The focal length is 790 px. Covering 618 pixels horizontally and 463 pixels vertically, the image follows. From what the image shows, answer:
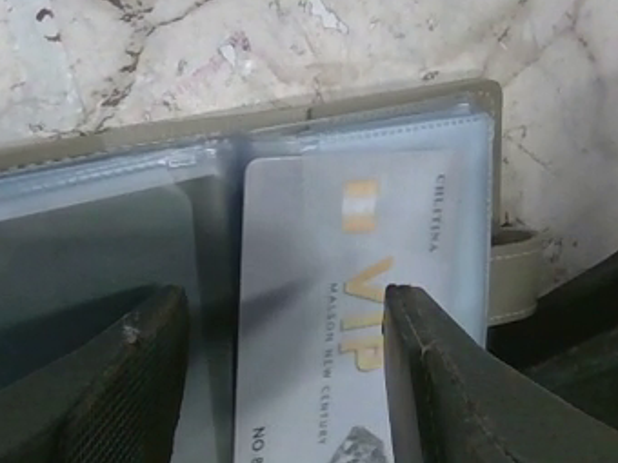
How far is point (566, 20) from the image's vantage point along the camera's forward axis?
0.683ft

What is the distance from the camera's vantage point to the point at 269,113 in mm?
165

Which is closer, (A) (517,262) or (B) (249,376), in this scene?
(B) (249,376)

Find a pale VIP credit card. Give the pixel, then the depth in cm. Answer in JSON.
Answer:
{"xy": [328, 340], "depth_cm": 17.3}

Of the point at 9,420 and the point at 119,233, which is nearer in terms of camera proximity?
the point at 9,420

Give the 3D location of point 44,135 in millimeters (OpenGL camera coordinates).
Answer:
(-47, 17, -141)

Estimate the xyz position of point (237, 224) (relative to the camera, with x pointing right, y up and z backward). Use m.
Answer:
(-0.014, 0.002, -0.157)

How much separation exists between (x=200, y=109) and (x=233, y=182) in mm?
16

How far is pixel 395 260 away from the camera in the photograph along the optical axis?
17.8cm

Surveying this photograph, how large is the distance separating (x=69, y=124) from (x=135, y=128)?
1.2 cm

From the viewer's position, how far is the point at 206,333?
15.8 centimetres

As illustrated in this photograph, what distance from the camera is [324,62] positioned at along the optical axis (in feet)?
0.556

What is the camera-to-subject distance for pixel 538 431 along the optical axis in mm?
79

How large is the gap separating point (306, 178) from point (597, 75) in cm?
10.8

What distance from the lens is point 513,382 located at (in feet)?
0.313

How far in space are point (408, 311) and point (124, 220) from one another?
55 mm

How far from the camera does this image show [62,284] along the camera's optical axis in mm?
141

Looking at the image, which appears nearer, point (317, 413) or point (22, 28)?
point (22, 28)
